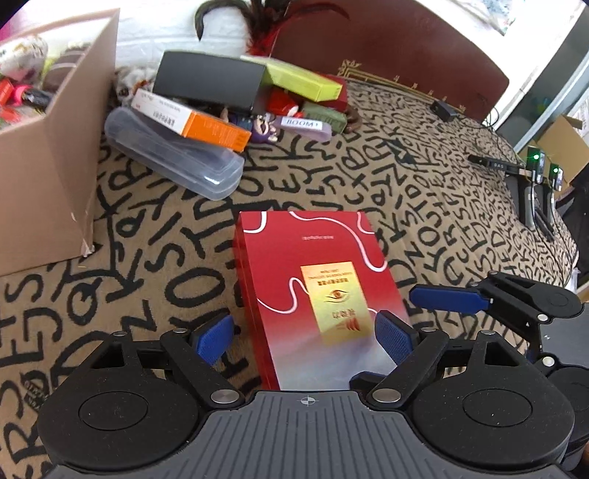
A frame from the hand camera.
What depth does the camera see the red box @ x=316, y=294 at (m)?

Around 0.161 meters.

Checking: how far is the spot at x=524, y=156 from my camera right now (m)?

About 1.216 meters.

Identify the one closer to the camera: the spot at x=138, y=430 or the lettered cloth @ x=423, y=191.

Looks like the spot at x=138, y=430.

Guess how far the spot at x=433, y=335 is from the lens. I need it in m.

About 0.095 meters.

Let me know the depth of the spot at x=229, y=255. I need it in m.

0.198 meters, roughly.

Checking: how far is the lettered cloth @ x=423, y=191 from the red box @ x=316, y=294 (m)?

About 0.270 meters.

